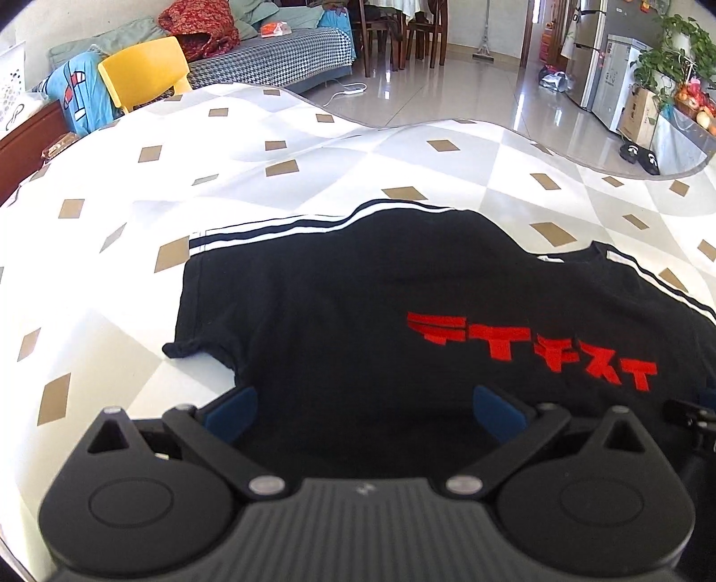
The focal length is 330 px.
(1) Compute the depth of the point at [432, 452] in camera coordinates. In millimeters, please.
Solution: Approximately 168 millimeters.
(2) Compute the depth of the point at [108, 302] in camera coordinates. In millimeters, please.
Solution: Approximately 252 millimeters.
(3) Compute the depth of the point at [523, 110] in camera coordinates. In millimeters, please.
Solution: Approximately 1719 millimeters.
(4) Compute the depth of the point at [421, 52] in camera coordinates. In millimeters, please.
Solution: Approximately 2273 millimeters.
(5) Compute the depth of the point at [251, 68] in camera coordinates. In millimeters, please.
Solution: Approximately 978 millimeters.
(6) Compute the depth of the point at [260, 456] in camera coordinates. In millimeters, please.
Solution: Approximately 164 millimeters.
